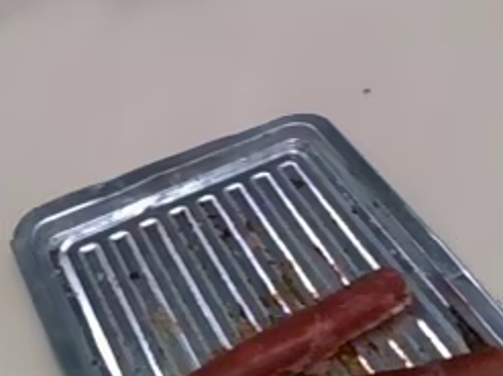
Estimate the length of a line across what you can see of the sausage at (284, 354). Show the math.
True size ≈ 1.6 cm
Endpoints: (269, 327), (295, 373)
Apparent size = √((295 − 269)² + (373 − 327)²) = 53 px
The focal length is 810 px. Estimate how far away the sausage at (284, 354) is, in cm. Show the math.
Depth = focal length × true size ÷ apparent size = 810 × 1.6 ÷ 53 = 24.5 cm
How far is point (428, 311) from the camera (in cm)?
26.6
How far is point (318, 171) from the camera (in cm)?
31.1
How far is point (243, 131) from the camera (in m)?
0.335
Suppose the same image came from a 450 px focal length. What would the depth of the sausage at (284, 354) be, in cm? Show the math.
Depth = focal length × true size ÷ apparent size = 450 × 1.6 ÷ 53 = 13.6 cm
